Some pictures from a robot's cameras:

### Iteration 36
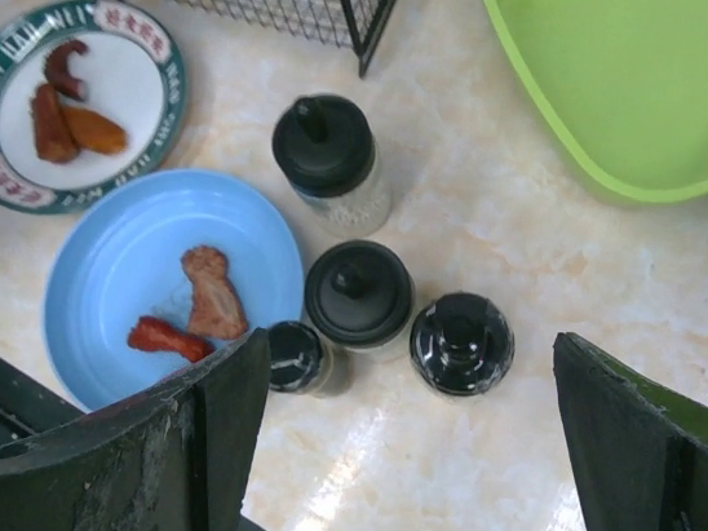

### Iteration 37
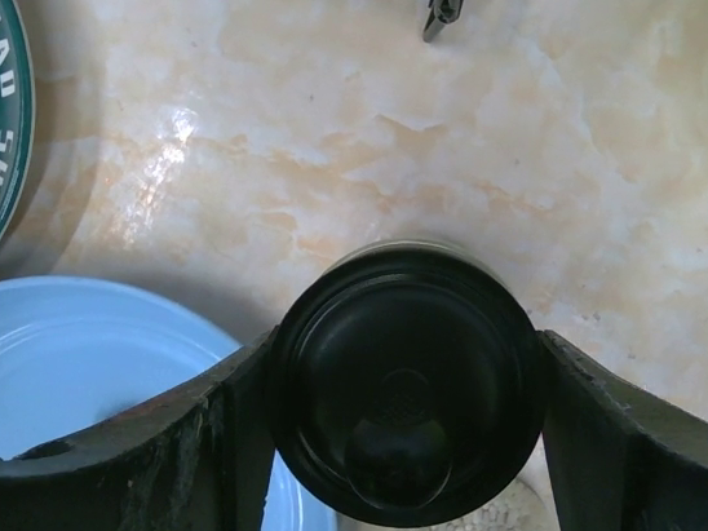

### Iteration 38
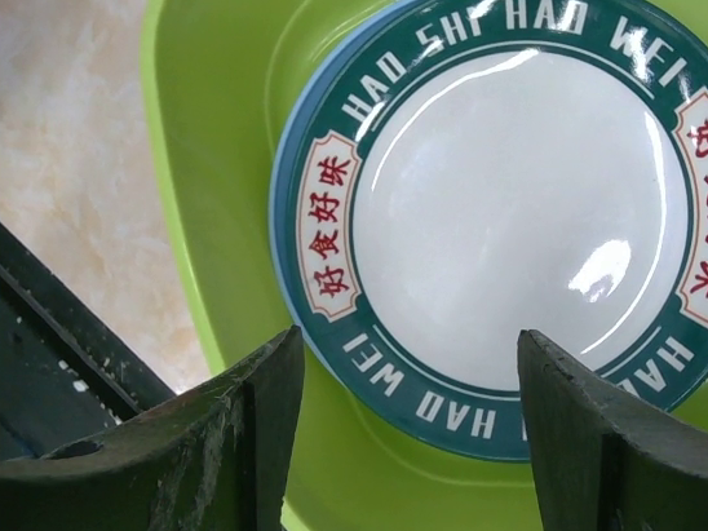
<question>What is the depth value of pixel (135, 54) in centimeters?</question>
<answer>34.6 cm.</answer>
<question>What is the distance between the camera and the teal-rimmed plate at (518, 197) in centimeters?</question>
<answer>23.9 cm.</answer>
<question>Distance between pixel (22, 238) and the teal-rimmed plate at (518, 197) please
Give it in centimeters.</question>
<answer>31.6 cm.</answer>
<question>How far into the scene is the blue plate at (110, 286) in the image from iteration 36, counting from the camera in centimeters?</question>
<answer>46.4 cm.</answer>
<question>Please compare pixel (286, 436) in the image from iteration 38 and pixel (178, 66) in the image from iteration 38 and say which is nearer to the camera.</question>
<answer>Pixel (286, 436) in the image from iteration 38.</answer>
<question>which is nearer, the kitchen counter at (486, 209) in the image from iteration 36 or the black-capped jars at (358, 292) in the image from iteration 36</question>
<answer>The black-capped jars.</answer>
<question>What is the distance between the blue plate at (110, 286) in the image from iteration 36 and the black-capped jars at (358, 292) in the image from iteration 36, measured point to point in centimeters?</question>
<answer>24.5 cm.</answer>
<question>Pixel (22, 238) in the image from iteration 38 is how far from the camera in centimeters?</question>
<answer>38.2 cm.</answer>
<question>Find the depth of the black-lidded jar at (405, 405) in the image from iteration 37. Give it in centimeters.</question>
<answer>10.7 cm.</answer>
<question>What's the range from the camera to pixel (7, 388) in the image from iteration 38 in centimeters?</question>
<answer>38.5 cm.</answer>
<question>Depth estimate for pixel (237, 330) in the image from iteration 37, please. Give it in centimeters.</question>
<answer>23.6 cm.</answer>
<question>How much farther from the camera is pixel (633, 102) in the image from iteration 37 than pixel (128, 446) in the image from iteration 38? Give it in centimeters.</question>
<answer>13.1 cm.</answer>
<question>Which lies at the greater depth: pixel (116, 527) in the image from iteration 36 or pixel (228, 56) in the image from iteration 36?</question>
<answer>Pixel (228, 56) in the image from iteration 36.</answer>
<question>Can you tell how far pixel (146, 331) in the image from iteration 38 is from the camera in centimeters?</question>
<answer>34.5 cm.</answer>
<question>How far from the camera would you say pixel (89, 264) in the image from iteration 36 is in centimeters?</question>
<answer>46.2 cm.</answer>
